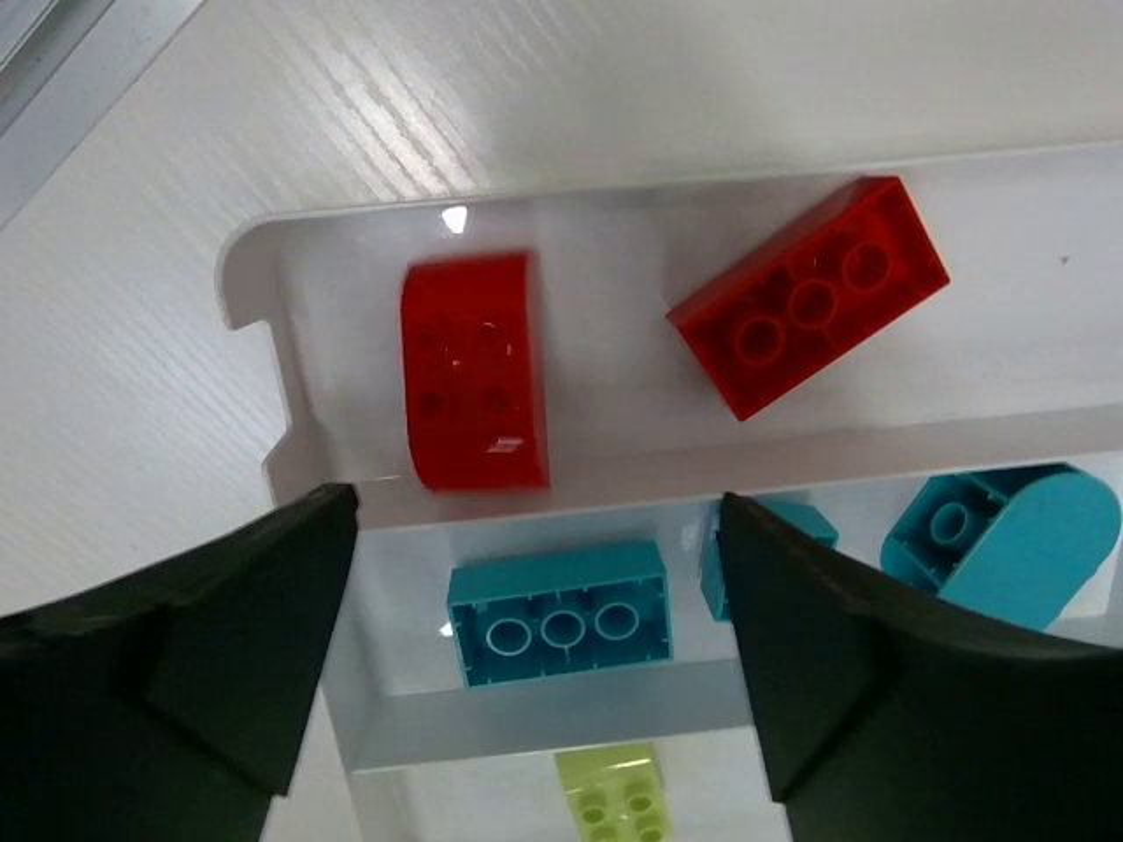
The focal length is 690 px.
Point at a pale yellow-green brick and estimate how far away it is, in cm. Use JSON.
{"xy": [615, 795], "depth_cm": 23.1}
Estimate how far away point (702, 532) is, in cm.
22.0
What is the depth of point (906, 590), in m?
0.091
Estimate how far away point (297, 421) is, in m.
0.192
